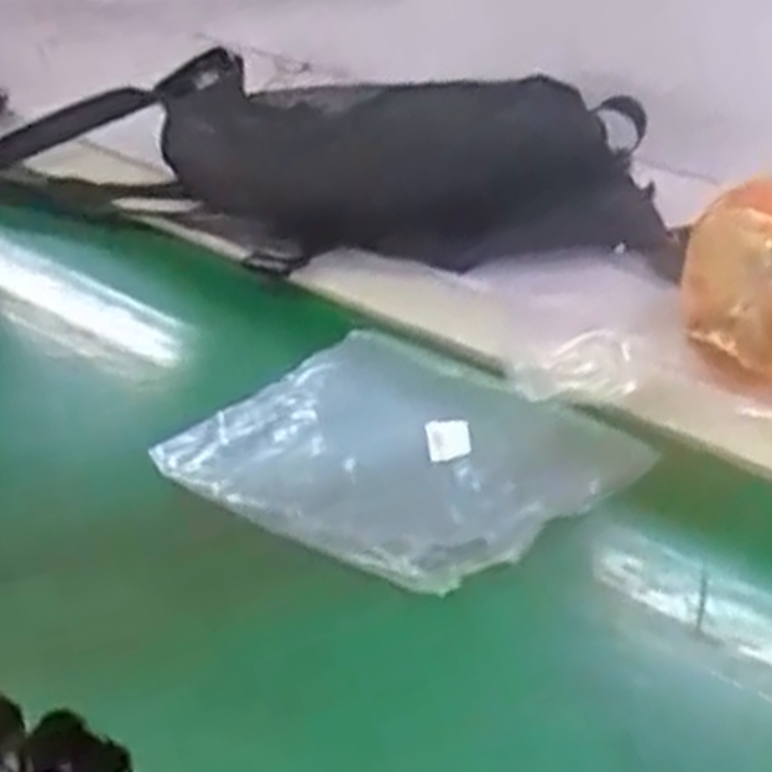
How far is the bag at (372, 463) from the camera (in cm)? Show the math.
Edges: (150, 454), (655, 463)
Real size ≈ 25.3 cm
Apparent size = √((655 − 150)² + (463 − 454)²) = 505 px
Focal length ≈ 1220 px
Distance from the camera = focal length × real size / apparent size = 1220 × 25.3 / 505 = 61.1 cm
